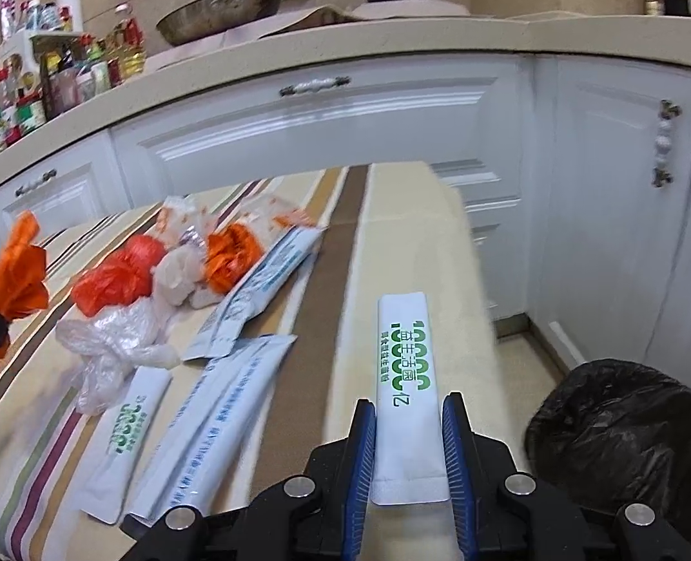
* **the spot at 523,505 observed depth (metres):** 0.064
* **the spot at 635,527 observed depth (metres):** 0.049
* **the spot at 287,415 observed depth (metres):** 0.170
* **the spot at 330,273 observed depth (metres):** 0.274
* **the spot at 398,332 observed depth (metres):** 0.149
* **the spot at 387,39 observed depth (metres):** 0.577
* **distance the spot at 287,415 to the spot at 523,505 (metres):** 0.123
* **the spot at 270,320 observed depth (metres):** 0.236
